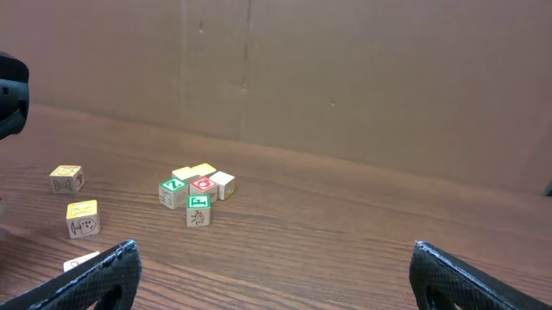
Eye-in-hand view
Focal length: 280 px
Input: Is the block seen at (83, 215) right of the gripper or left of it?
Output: left
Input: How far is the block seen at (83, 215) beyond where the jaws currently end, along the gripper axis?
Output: 19.2 cm
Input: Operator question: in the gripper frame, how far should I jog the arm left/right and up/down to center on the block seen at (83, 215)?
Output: left by 22.4 cm and down by 13.0 cm
